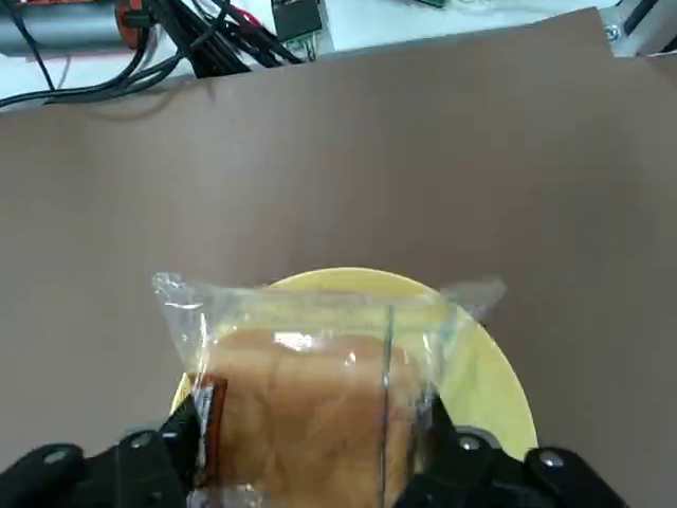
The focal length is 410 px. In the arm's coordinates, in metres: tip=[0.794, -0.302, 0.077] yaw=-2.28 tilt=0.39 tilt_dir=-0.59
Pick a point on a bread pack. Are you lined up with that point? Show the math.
Bread pack: pixel (307, 402)
Going straight down, the gripper lands at: (318, 393)
Error right in the image ≈ -0.001 m
Error up in the image ≈ -0.001 m
Image right, in the arm's axes = (cos(yaw), sin(yaw)) = (cos(-2.28), sin(-2.28)) = (-0.651, -0.759)
Image up, in the arm's axes = (-sin(yaw), cos(yaw)) = (0.759, -0.651)
Move = error right × image right + error up × image up = -0.001 × (-0.651, -0.759) + (-0.001) × (0.759, -0.651) = (0.000, 0.001) m
Target = tip + move = (0.794, -0.302) + (0.000, 0.001) = (0.794, -0.301) m
Length of the move = √(0.000² + 0.001²) = 0.001 m
Lined up (within 0.02 m)? 0.001 < 0.02, so yes
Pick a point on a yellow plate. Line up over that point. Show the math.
Yellow plate: pixel (486, 370)
Going straight down, the gripper lands at: (318, 393)
Error right in the image ≈ 0.080 m
Error up in the image ≈ 0.008 m
Image right, in the arm's axes = (cos(yaw), sin(yaw)) = (cos(-2.28), sin(-2.28)) = (-0.651, -0.759)
Image up, in the arm's axes = (-sin(yaw), cos(yaw)) = (0.759, -0.651)
Move = error right × image right + error up × image up = 0.080 × (-0.651, -0.759) + 0.008 × (0.759, -0.651) = (-0.046, -0.066) m
Target = tip + move = (0.794, -0.302) + (-0.046, -0.066) = (0.748, -0.368) m
Length of the move = √((-0.046)² + (-0.066)²) = 0.080 m
Lined up to begin with (within 0.02 m)? 0.080 ≥ 0.02, so no
